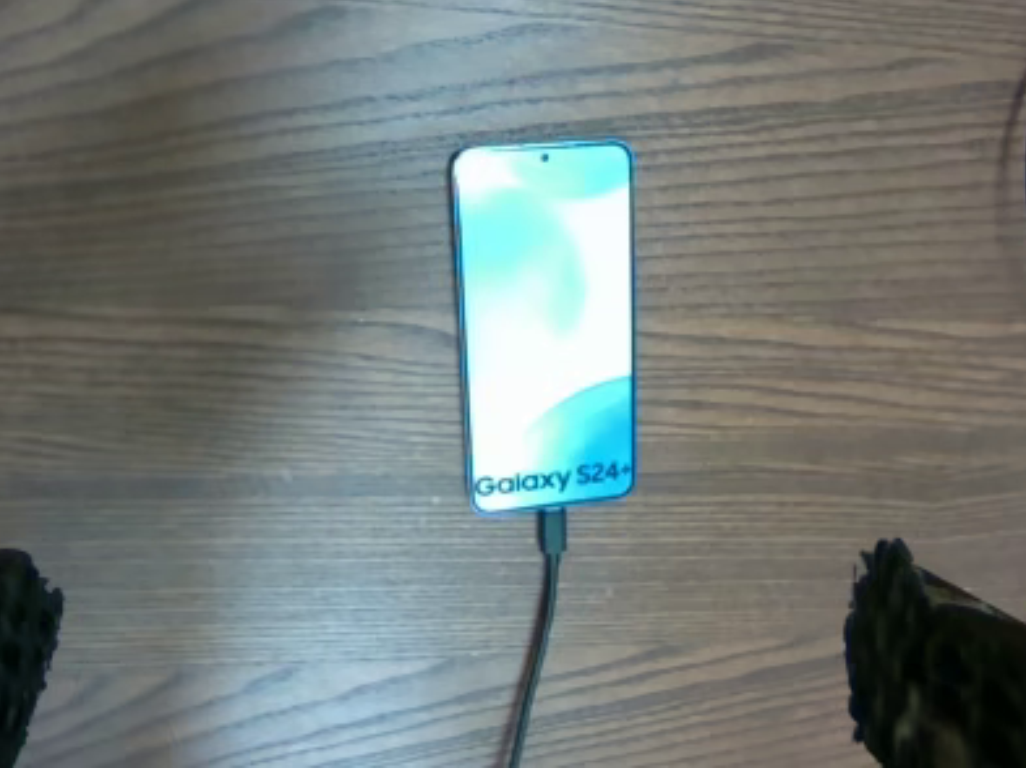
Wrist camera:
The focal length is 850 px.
### What would a ruler say the phone seen at (x=544, y=194) is, lengthwise (centimetres)? Return JSON.
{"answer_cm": 15.6}

### would the phone seen at (x=544, y=194) be more than 4.2 centimeters across
Return JSON.
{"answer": true}

### Work out how far the phone seen at (x=544, y=194) is from the camera's viewpoint. Give it in centimetres. Return JSON.
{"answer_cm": 34.5}

